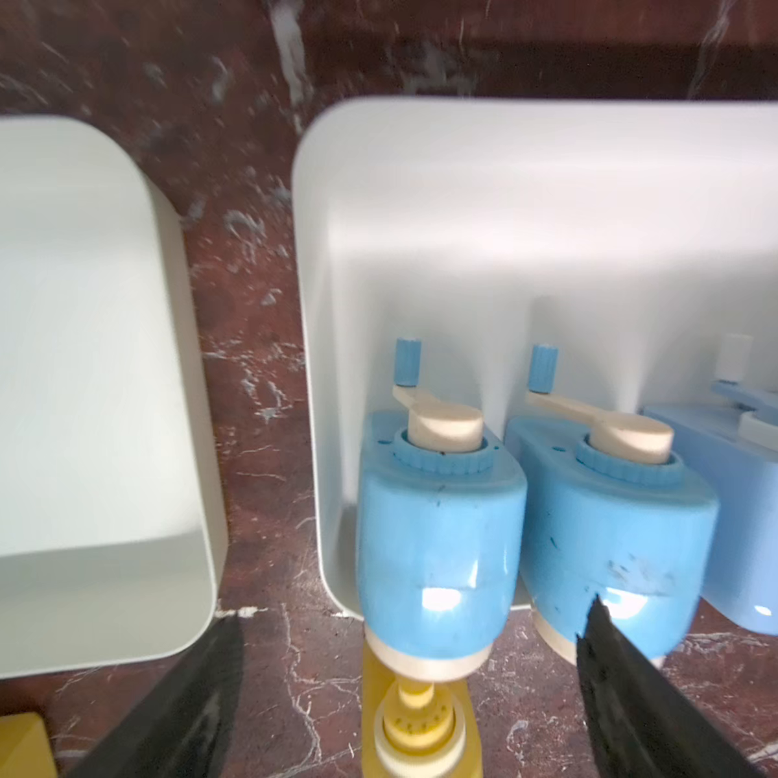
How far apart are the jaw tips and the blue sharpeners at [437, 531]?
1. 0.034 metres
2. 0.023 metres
1
